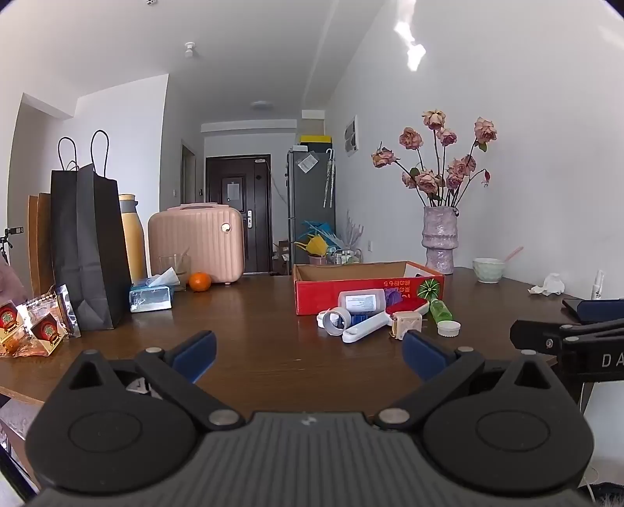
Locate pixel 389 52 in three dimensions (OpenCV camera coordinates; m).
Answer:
(0.535, -1.415, 1.560)

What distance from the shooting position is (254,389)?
0.31 meters

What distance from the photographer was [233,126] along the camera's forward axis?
174.31 inches

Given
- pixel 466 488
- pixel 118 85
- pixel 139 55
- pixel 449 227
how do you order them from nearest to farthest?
pixel 466 488 < pixel 449 227 < pixel 139 55 < pixel 118 85

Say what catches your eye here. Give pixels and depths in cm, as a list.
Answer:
- brown counter (253, 343): 44.4 cm

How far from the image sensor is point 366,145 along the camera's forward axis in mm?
2249

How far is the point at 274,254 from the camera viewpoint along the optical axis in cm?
497.7

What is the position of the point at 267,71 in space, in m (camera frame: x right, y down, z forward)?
(-0.482, -2.149, 2.784)

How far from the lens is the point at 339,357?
39.2 centimetres

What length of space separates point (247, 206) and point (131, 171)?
8.221 feet

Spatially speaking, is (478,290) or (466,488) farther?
(478,290)

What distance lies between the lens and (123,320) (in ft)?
1.68

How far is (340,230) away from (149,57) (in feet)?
9.39

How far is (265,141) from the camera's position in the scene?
480.1cm

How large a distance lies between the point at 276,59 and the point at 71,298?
3.04 meters

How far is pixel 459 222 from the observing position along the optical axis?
3.717 feet

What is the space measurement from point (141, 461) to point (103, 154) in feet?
11.73

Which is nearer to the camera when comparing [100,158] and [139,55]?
[139,55]
